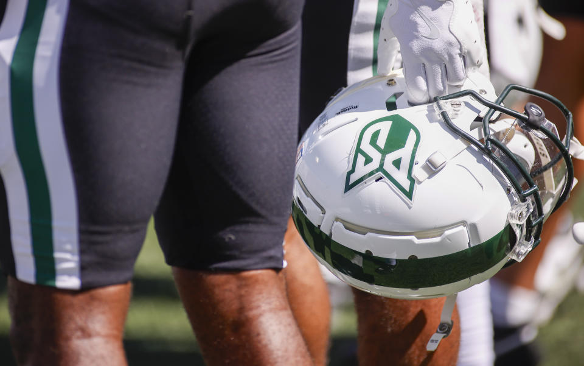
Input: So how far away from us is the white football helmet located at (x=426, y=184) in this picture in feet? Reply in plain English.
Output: The white football helmet located at (x=426, y=184) sits about 4.1 feet away.
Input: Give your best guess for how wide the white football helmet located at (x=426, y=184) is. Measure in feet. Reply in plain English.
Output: It measures about 0.8 feet.
